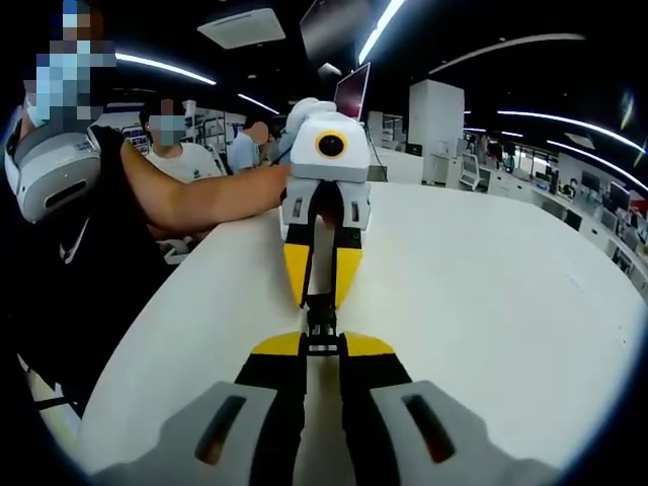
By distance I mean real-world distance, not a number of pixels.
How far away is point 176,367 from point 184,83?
5.208 meters

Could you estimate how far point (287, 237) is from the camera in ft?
0.567

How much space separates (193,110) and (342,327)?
5.732 meters

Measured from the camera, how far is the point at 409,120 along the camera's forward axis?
14.455ft

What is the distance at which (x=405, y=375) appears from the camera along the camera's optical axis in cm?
6.9

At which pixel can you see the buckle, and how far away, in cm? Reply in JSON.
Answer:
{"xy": [322, 322], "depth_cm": 13.5}

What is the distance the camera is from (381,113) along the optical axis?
483.4 centimetres

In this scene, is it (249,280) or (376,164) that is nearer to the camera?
(249,280)

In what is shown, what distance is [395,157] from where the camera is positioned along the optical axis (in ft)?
6.199

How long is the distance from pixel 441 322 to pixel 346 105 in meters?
0.837

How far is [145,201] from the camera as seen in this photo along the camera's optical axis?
28.0 centimetres

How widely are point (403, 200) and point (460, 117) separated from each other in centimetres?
490.2

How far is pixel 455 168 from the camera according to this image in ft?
9.941

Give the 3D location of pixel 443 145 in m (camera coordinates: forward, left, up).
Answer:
(3.680, -2.590, 2.067)

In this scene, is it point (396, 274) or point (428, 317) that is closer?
point (428, 317)

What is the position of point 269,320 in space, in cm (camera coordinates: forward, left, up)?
(15.7, 4.1, -6.2)

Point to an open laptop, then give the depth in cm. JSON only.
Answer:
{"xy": [356, 93], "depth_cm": 63.6}

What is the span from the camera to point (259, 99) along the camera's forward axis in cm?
462.5

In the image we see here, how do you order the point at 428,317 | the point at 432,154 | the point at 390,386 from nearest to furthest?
the point at 390,386 → the point at 428,317 → the point at 432,154
